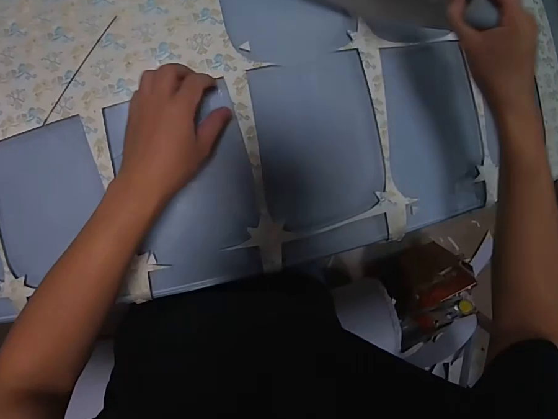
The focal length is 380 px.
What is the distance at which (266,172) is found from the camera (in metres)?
0.477

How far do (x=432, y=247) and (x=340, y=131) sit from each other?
112.4 centimetres

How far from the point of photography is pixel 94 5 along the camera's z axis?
0.386 m

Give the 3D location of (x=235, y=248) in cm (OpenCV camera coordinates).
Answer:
(-5.6, 5.1, 48.7)

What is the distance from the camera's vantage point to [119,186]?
0.344 meters

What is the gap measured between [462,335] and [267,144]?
5.128ft

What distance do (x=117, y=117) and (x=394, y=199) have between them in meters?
0.387

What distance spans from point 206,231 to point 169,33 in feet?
0.836

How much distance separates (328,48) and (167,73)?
226 mm

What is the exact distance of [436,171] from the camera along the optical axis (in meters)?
0.543

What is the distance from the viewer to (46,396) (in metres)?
0.269

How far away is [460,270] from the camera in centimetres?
135.6

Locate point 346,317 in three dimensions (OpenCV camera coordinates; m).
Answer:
(0.219, 0.324, 1.130)

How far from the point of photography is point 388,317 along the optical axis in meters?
1.203

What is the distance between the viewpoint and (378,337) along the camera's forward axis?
1.153 m

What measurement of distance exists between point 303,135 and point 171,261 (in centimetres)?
23.8

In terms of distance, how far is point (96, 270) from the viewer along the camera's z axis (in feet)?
1.034

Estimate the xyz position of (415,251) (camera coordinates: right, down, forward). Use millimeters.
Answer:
(560, 166, 1469)
